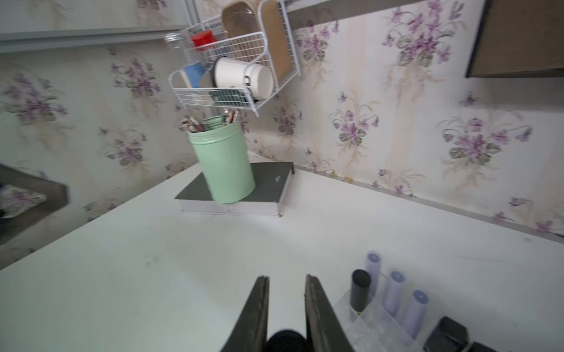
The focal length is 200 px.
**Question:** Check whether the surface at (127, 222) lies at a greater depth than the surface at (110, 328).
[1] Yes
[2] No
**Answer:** [1] Yes

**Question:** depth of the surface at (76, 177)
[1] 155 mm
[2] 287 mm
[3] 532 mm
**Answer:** [3] 532 mm

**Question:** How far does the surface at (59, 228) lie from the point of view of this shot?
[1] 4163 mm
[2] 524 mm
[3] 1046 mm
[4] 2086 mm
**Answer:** [2] 524 mm

